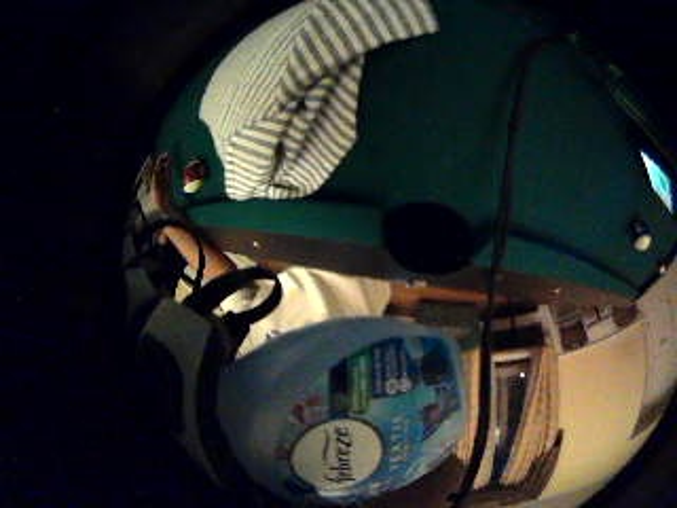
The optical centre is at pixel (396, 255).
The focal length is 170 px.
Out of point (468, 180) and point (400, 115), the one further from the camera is point (468, 180).
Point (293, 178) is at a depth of sixteen centimetres.
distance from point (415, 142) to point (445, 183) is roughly five centimetres
